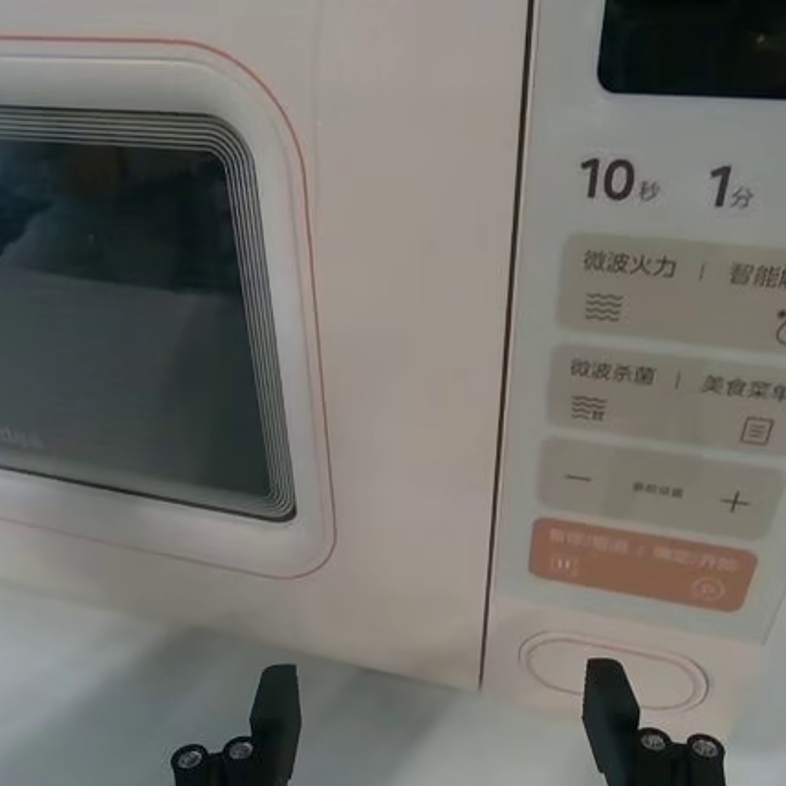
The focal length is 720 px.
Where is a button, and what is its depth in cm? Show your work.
Pixel: (687, 493)
Edges: (540, 470), (776, 506)
Span in pixels = √((776 - 540)² + (506 - 470)²) = 239 px
Real span ≈ 5.7 cm
Distance from the camera = focal length · real span / span in pixels = 720 · 5.7 / 239 = 17.2 cm
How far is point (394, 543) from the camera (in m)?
0.218
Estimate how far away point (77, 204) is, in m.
0.187
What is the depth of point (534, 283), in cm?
16.0
